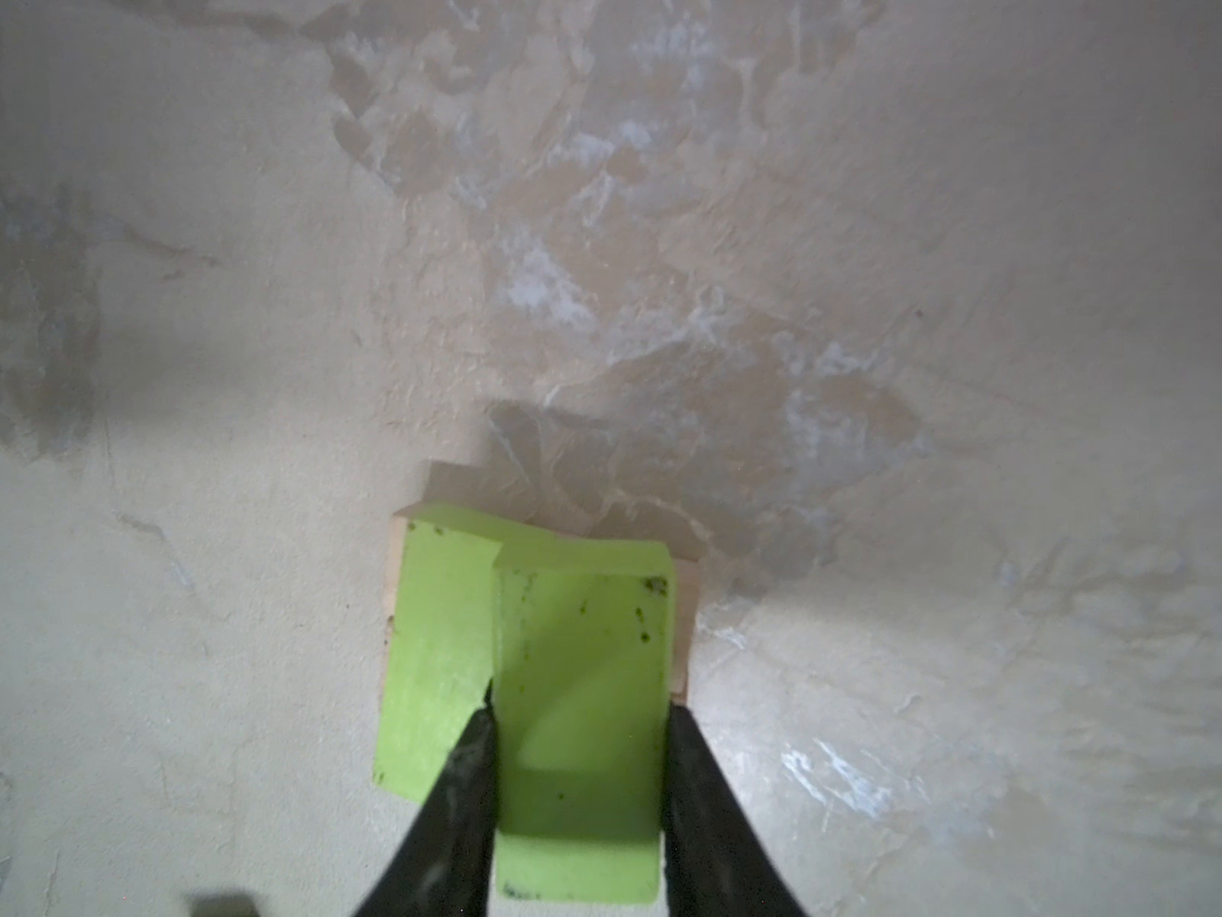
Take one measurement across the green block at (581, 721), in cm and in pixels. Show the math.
Real size ≈ 2.8 cm
Edge pixels: (497, 719), (665, 723)
Apparent size = sqrt((665 - 497)^2 + (723 - 719)^2) = 168 px
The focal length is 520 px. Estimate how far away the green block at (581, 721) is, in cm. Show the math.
Depth = focal length * real size / apparent size = 520 * 2.8 / 168 = 8.7 cm
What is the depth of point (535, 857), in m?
0.088
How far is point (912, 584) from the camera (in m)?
0.116
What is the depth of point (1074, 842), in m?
0.114
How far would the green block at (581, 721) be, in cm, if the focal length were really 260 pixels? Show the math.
Depth = focal length * real size / apparent size = 260 * 2.8 / 168 = 4.3 cm
